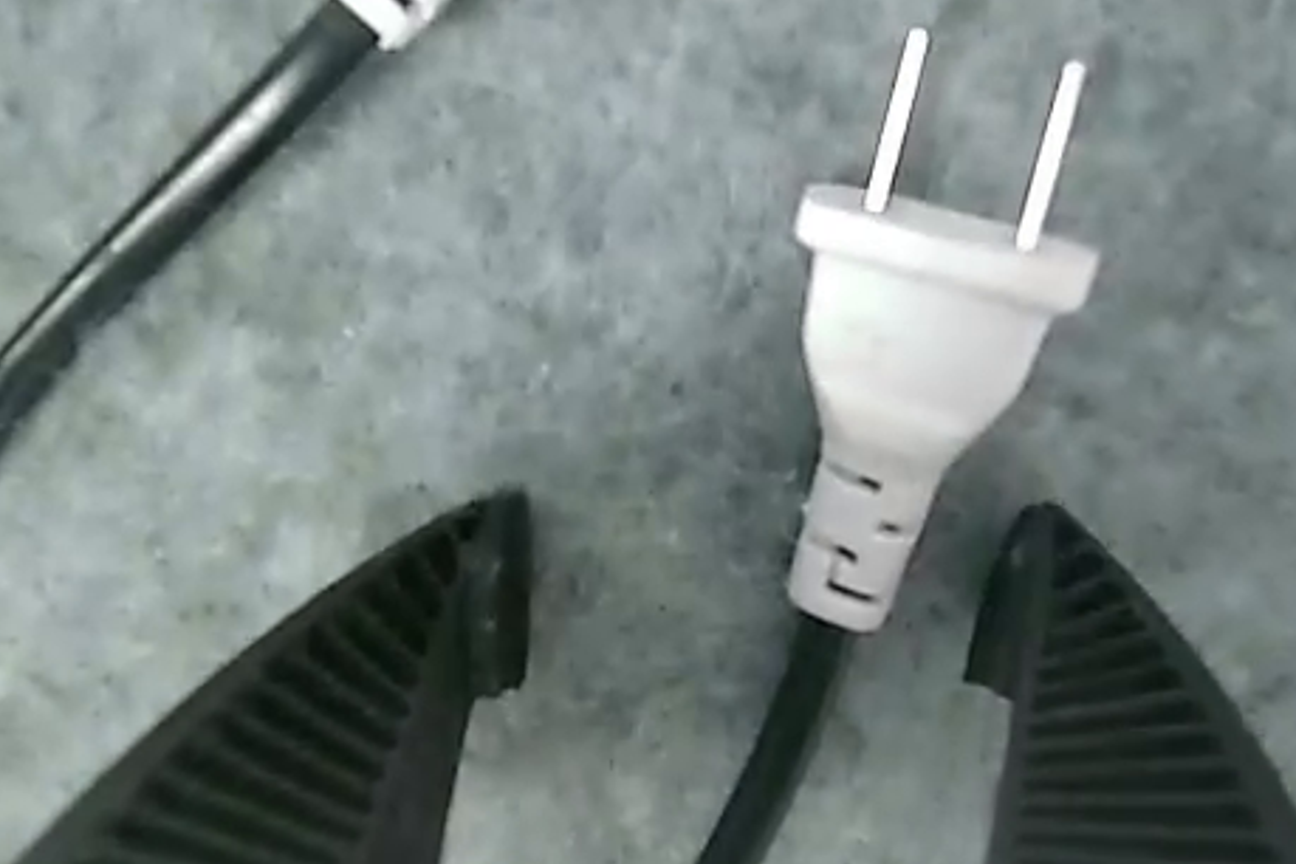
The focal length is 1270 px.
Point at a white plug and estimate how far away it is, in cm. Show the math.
Pixel: (933, 303)
Opposite edges: (813, 255), (1021, 387)
Apparent size = √((1021 − 813)² + (387 − 255)²) = 246 px
True size ≈ 2.3 cm
Distance = focal length × true size ÷ apparent size = 1270 × 2.3 ÷ 246 = 11.9 cm
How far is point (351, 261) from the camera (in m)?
0.116
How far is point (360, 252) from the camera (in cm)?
11.6
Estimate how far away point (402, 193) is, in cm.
11.6
